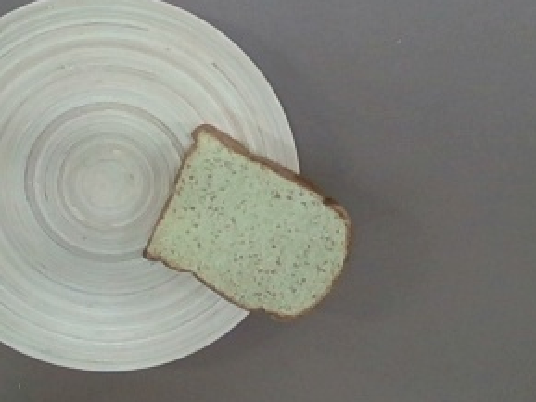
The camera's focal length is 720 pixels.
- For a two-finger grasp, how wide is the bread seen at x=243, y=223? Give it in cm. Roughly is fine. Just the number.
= 14
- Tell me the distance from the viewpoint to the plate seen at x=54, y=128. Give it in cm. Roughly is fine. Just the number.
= 56
